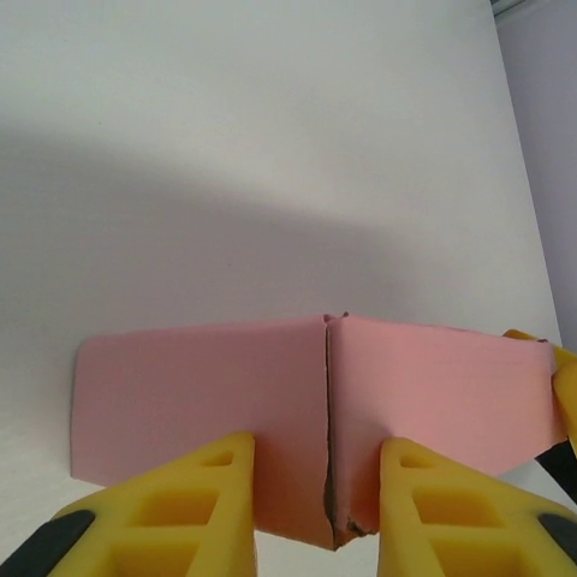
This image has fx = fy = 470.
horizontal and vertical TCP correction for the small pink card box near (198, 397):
2.8 centimeters to the left, then 0.5 centimeters up
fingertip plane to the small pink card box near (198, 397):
1.4 centimeters
